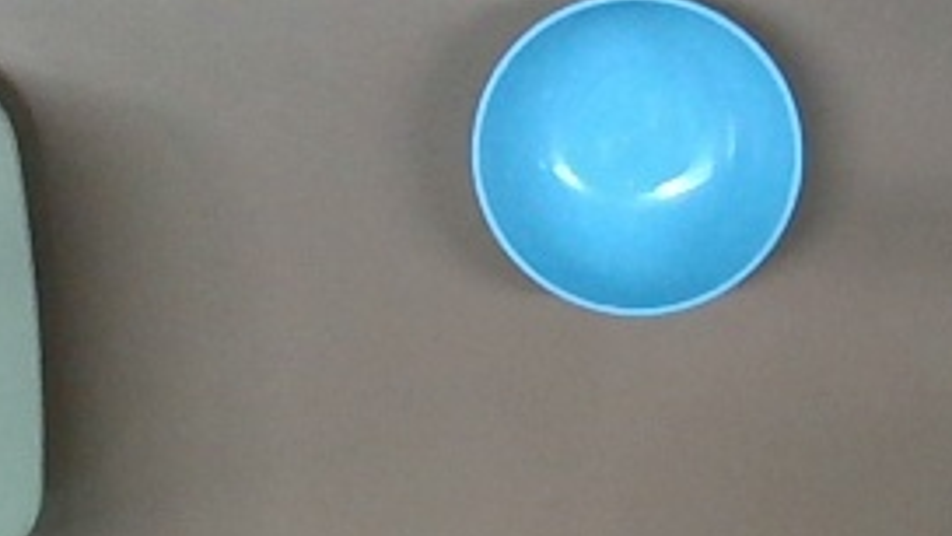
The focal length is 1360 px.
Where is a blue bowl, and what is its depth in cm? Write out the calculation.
Location: (635, 148)
Opposite edges: (474, 154), (799, 154)
Size in pixels = 799 − 474 = 325 px
Physical size ≈ 13.6 cm
Depth = focal length × physical size ÷ size in pixels = 1360 × 13.6 ÷ 325 = 56.9 cm
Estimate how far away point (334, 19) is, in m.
0.602
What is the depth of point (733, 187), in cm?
58.6
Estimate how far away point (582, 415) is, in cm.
64.3
